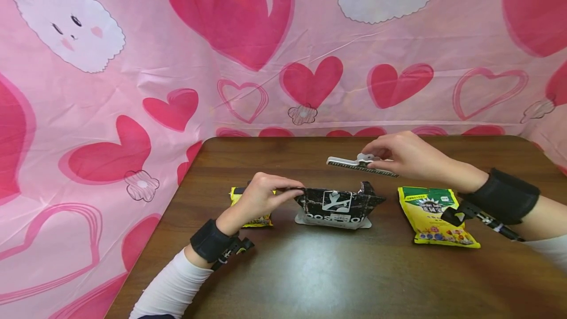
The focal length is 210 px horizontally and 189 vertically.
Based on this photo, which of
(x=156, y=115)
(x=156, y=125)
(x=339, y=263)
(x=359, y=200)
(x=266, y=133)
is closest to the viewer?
(x=359, y=200)

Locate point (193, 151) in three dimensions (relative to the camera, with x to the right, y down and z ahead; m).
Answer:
(-0.309, -0.030, 0.680)

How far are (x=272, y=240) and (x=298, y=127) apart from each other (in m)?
0.375

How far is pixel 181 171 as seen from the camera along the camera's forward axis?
59.9 cm

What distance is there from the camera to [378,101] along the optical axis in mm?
571

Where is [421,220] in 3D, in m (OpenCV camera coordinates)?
(0.287, 0.145, 0.445)

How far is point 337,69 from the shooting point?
0.505 m

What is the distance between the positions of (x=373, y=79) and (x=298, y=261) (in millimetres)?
506

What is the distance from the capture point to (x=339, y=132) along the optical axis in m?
0.691

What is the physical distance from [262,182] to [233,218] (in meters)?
0.083

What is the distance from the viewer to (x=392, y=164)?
346mm

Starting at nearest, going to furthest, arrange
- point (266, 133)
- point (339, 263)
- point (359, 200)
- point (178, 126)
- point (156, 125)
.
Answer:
point (359, 200), point (339, 263), point (156, 125), point (178, 126), point (266, 133)

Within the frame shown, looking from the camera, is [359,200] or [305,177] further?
[305,177]

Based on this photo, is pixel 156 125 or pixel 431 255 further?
pixel 156 125

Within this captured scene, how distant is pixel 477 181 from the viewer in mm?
276

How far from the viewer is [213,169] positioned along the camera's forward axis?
62.7cm

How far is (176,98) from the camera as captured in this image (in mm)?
537

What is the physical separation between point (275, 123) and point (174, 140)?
287 millimetres

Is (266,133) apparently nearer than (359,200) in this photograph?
No

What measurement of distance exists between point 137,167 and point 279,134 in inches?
15.82

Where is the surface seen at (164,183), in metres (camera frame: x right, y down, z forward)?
(-0.309, 0.067, 0.522)

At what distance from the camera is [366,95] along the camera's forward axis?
0.560 m

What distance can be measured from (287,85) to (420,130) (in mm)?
434
